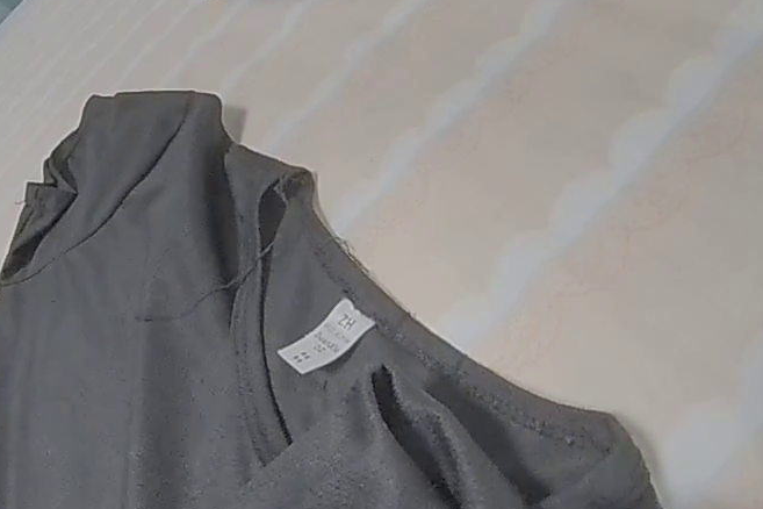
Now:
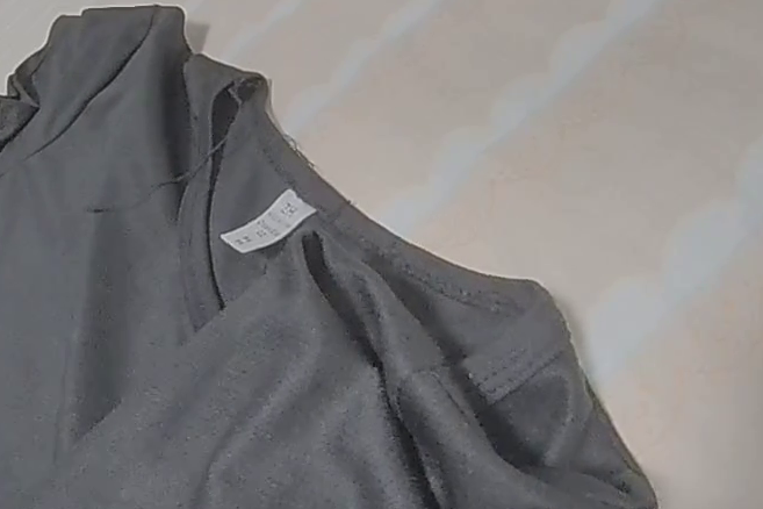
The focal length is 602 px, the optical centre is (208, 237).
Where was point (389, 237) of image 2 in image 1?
[454, 355]
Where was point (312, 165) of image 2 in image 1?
[367, 271]
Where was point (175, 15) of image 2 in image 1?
[212, 103]
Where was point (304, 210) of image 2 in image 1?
[363, 323]
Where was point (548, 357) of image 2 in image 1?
[630, 501]
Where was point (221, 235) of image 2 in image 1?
[277, 350]
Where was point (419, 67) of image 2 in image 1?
[472, 163]
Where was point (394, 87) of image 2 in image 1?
[447, 185]
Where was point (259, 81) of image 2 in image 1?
[304, 177]
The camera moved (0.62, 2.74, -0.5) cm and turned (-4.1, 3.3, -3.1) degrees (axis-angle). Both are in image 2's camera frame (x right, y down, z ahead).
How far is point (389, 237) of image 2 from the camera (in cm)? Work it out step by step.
Same point in image 1: (454, 355)
Lens distortion: too large to triangulate
Depth ≈ 18.6 cm
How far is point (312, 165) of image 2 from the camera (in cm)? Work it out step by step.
Same point in image 1: (367, 271)
Lens distortion: small
Without the rotation = (367, 271) rotated by (4.1, -3.3, 3.1) degrees = (329, 235)
Shift in y = 235 - 165 = 70 px
Pixels from centre = 235 - 237 = -2 px
Depth = (focal length × move down - pixels from centre × move ahead) / shift = (602 × 2.74 - (-2) × (-0.5)) / 70 = (1649.48 - 1) / 70 = 1648.48 / 70 = 23.5 cm
